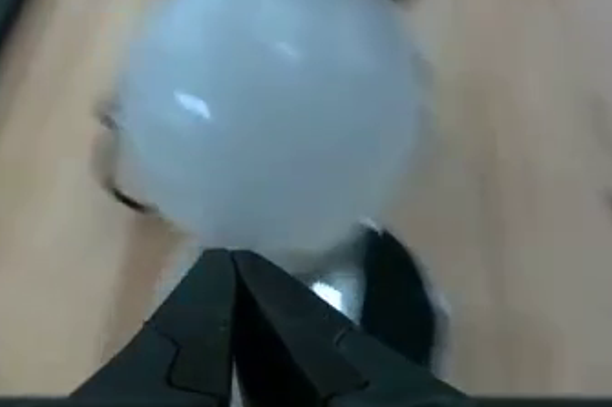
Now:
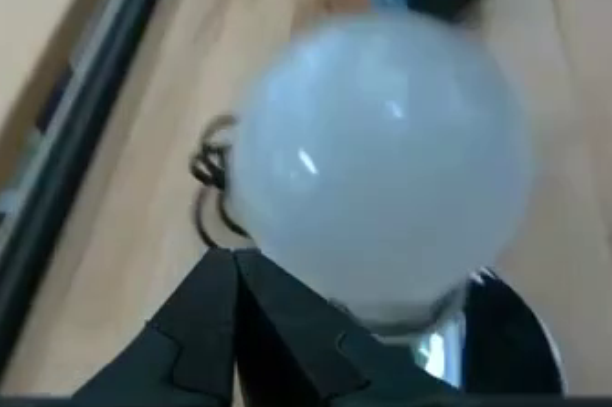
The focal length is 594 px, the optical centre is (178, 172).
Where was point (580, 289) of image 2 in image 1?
[448, 236]
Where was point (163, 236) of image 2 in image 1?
[54, 180]
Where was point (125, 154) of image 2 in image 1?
[18, 94]
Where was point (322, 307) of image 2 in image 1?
on the gripper
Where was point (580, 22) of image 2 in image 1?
out of view
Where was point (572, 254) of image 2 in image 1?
[444, 203]
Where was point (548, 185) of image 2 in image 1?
[428, 137]
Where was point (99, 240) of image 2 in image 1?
out of view
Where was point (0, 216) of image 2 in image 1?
out of view
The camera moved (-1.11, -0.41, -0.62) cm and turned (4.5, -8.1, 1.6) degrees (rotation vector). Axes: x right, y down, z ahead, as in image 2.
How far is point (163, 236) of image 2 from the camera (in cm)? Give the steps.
In image 1: (54, 180)
Lens distortion: small
Without the rotation = (54, 180) rotated by (-4.5, 8.1, -1.6) degrees = (140, 229)
Shift in x = 140 - 163 = -23 px
Pixels from centre = 140 - 178 = -38 px
Depth = (focal length · move right - pixels from centre · move ahead) / shift = (594 · (-1.11) - (-38) · (-0.62)) / (-23) = (-659.34 - 23.56) / (-23) = -682.9 / (-23) = 29.7 cm
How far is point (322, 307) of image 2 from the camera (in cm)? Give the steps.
In image 1: it moves with the camera, so can't triangulate
Depth ≈ 7.9 cm
